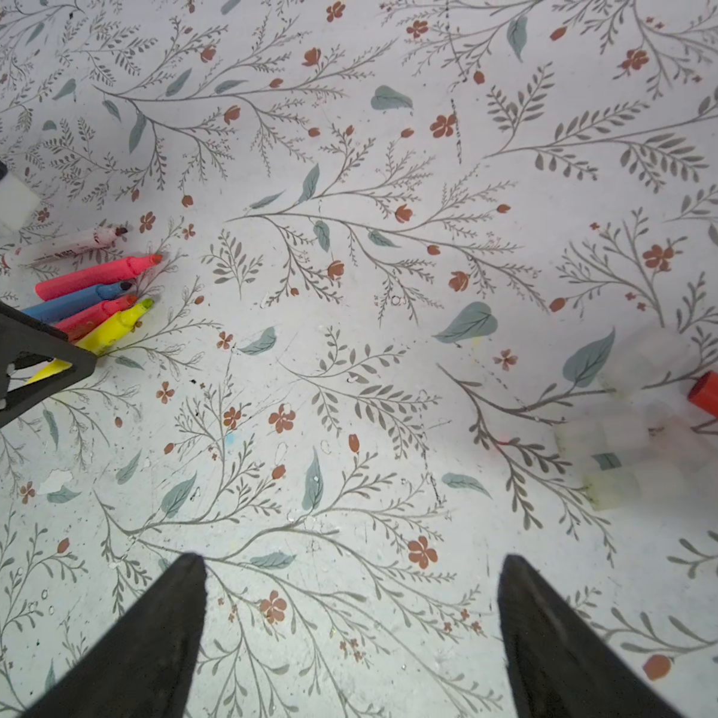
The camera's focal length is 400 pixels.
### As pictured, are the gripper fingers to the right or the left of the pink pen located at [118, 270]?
right

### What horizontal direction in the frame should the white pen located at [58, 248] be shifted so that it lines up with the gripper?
right

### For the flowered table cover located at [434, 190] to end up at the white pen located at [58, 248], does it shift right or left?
left

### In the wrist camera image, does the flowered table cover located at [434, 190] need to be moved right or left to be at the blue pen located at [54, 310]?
left

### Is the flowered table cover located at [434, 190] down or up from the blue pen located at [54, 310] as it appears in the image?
up

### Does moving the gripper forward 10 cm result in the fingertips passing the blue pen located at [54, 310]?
no

